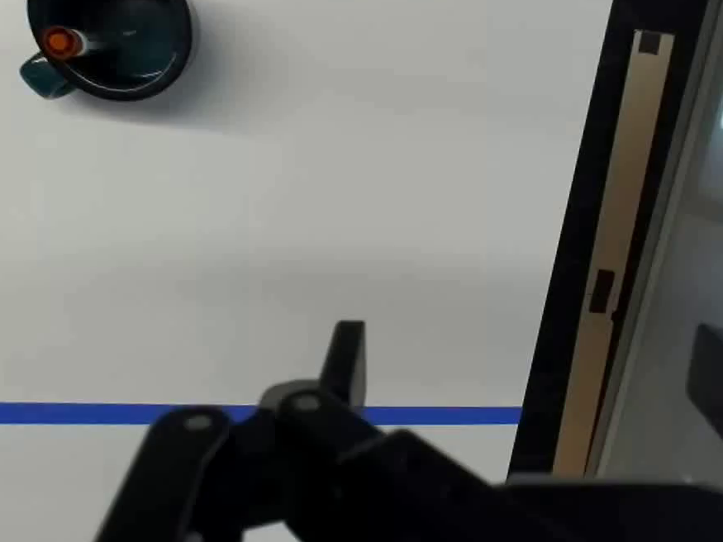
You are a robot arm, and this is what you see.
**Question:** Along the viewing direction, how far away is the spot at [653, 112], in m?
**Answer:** 1.485 meters

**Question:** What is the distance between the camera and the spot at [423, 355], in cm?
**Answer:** 65.4 centimeters

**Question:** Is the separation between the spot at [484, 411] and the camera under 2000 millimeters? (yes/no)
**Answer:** Yes

